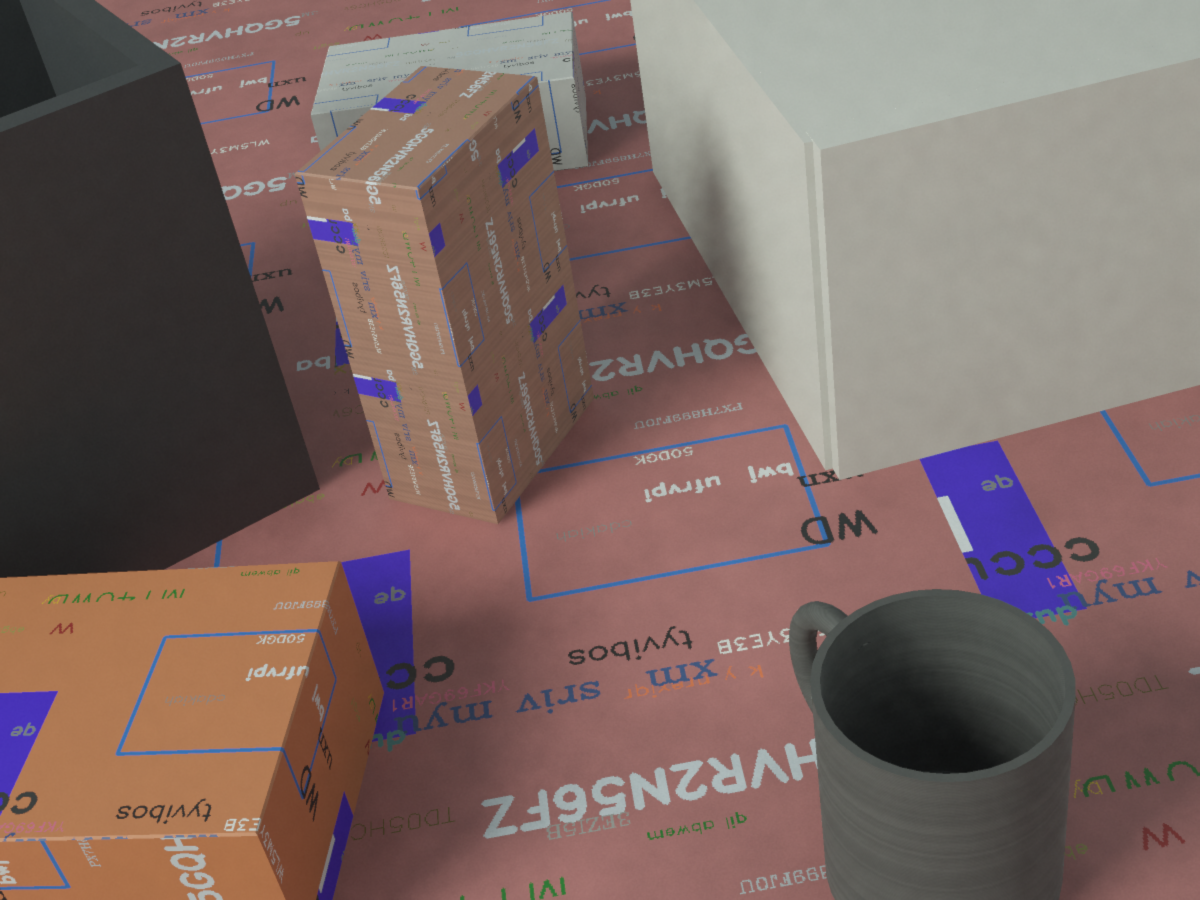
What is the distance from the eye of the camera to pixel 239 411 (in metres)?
0.70

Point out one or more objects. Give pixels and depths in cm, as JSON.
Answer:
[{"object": "box", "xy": [452, 286], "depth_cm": 63.9}]

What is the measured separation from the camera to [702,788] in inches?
22.75

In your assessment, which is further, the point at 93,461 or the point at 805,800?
the point at 93,461

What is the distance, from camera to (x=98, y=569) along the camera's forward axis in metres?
0.70

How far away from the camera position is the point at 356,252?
25.26 inches

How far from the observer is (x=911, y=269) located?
0.64m

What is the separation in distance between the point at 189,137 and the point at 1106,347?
402 millimetres

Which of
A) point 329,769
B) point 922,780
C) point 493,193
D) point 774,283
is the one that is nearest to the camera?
point 922,780

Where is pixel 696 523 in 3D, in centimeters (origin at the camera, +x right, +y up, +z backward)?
(4.3, -3.3, -69.3)

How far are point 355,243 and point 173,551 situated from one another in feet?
0.59

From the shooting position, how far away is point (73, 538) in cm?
68.5

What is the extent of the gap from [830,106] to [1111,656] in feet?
0.79

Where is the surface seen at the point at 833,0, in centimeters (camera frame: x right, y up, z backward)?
(10.5, 20.3, -70.8)

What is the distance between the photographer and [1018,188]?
632 mm

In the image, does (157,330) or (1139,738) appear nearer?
(1139,738)

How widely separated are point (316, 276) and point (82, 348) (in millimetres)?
273

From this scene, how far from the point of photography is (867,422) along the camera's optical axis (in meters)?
0.69
